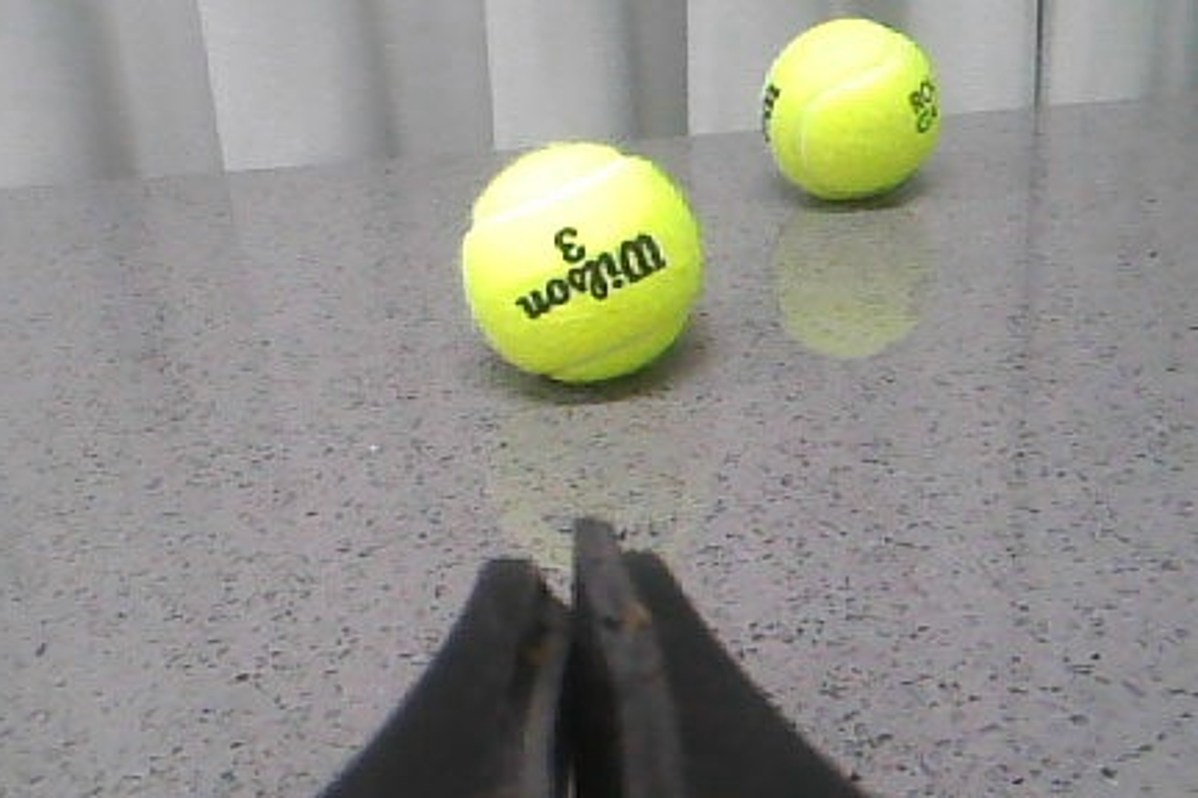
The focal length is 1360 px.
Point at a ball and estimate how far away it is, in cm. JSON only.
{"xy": [578, 261], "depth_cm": 37.2}
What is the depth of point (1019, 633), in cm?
26.9
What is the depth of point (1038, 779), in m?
0.230
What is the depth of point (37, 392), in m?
0.446
